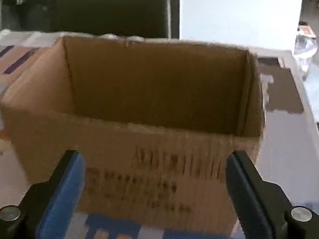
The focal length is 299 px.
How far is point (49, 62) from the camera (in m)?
0.333
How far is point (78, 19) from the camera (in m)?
0.861
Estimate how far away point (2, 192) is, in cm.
32.4
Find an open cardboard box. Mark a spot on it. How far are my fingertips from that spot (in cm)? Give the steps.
Where the fingertips would meet: pixel (157, 157), depth ≈ 12.9 cm
Open cardboard box: pixel (151, 158), depth ≈ 22.4 cm
Ahead = object depth − fingertip depth = 22.4 − 12.9 = 9.5 cm
Right of the fingertips ≈ -0.4 cm
Down from the fingertips ≈ 2.8 cm
Distance = √(ahead² + right² + down²) = √(9.5² + (-0.4)² + 2.8²) = 9.9 cm
